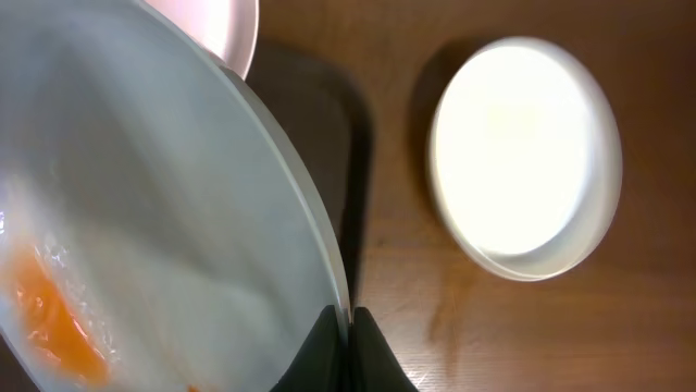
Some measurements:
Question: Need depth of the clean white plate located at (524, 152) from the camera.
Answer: About 29.5 cm.

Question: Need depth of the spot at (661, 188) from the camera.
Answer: About 35.5 cm.

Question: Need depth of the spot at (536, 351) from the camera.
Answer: About 28.9 cm.

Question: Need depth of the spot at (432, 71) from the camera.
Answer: About 27.4 cm.

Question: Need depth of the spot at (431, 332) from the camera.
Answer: About 25.8 cm.

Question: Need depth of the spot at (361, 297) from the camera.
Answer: About 24.2 cm.

